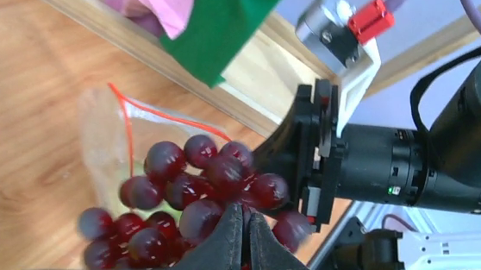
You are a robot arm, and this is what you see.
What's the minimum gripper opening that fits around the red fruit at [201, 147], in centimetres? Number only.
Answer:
1.9
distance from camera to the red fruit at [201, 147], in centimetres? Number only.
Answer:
20.0
